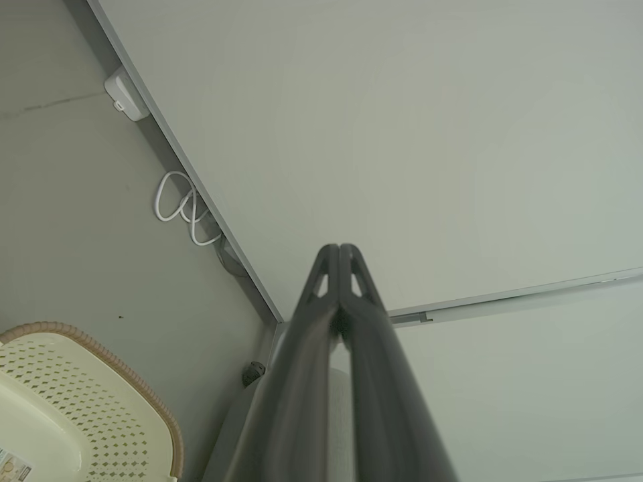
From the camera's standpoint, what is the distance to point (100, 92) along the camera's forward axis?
2.154 ft

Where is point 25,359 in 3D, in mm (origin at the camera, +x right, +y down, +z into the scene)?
(-344, 138, 396)

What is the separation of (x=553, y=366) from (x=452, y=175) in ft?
2.359

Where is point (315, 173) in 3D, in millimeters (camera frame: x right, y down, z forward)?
(-13, -150, 715)

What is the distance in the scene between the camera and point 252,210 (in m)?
0.794

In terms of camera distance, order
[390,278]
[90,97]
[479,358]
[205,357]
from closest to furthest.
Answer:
[90,97]
[205,357]
[390,278]
[479,358]

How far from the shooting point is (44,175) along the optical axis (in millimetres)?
529

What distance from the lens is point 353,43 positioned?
56.2 cm

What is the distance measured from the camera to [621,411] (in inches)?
39.06

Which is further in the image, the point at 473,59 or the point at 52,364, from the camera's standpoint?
the point at 473,59

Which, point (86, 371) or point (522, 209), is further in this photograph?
point (522, 209)

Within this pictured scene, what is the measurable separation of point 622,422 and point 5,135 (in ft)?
5.819

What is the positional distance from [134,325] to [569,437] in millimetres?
1448

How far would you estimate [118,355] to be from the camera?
0.581 metres

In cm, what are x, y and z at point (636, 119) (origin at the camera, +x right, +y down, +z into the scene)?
(59.6, -23.0, 54.7)

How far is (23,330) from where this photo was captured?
1.068 feet

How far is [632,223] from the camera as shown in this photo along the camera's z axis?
0.663 metres

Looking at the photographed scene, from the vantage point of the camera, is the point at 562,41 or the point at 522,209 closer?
the point at 562,41

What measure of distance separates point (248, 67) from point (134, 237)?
396mm

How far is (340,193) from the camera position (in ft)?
2.403

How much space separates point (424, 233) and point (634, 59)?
50.0cm

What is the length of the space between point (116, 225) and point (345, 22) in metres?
0.556

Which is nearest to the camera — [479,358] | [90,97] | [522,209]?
[90,97]
